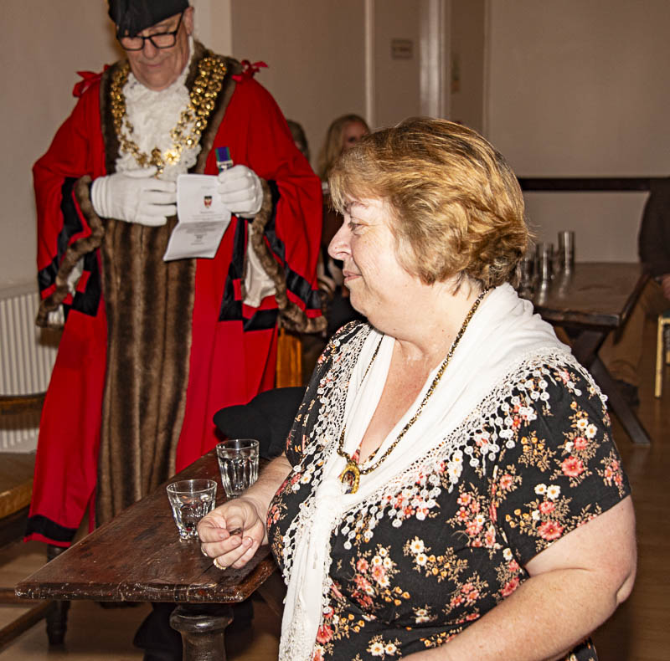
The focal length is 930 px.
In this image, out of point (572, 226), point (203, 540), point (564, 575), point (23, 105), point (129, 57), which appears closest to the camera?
point (564, 575)

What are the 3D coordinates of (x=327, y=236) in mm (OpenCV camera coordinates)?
(-33, -432, 4273)

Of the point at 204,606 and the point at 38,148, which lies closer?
the point at 204,606

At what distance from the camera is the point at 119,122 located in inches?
111

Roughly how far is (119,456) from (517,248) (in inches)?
67.3

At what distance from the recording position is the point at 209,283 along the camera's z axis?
110 inches

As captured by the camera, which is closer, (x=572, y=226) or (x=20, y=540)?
(x=20, y=540)

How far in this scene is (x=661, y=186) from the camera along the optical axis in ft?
20.1

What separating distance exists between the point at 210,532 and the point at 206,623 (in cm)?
21

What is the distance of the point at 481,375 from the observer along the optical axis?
1.35m

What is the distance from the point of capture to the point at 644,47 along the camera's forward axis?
28.3 feet

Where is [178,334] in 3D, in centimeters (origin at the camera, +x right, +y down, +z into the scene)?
(-46, 1, 277)

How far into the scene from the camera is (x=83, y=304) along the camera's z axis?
9.27ft

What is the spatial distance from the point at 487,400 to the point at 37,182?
2.02 m

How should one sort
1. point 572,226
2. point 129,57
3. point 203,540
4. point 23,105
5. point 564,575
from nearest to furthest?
1. point 564,575
2. point 203,540
3. point 129,57
4. point 23,105
5. point 572,226

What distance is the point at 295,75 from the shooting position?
17.2 feet

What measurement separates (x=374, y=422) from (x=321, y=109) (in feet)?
14.6

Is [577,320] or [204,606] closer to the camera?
[204,606]

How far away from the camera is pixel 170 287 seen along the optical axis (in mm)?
2773

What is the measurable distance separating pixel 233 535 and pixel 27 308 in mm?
2560

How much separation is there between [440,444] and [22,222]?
304cm

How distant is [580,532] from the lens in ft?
3.94

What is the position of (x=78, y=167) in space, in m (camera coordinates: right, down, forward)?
(-0.80, -0.51, 2.92)
